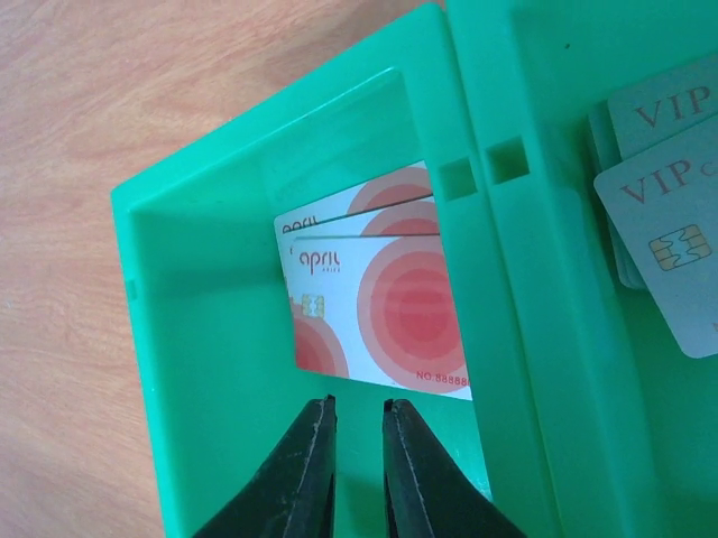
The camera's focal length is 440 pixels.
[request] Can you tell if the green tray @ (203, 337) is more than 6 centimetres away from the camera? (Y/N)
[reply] Y
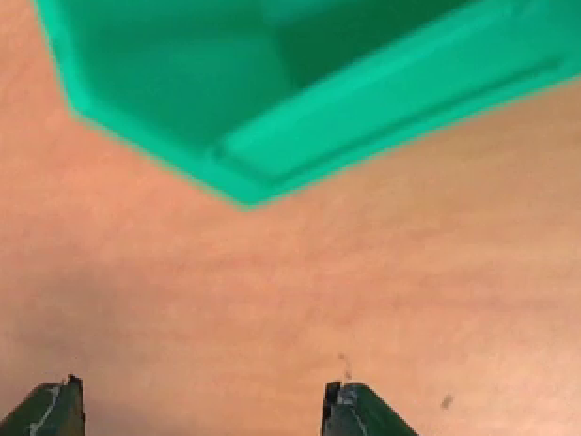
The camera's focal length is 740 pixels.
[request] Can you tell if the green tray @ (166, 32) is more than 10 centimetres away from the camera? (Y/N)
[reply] Y
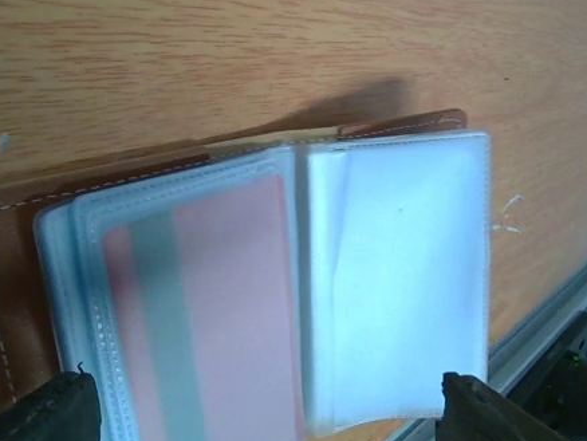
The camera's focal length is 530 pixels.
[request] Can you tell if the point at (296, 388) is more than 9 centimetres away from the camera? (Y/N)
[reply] Y
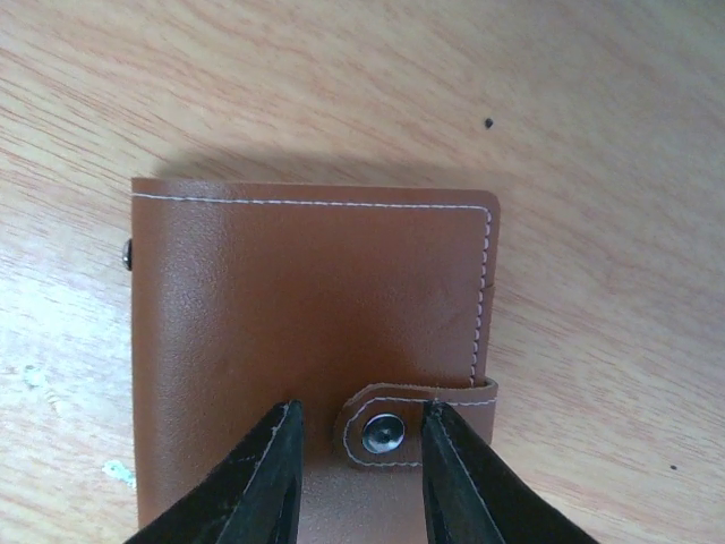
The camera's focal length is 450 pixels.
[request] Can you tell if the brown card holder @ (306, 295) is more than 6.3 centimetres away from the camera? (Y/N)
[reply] Y
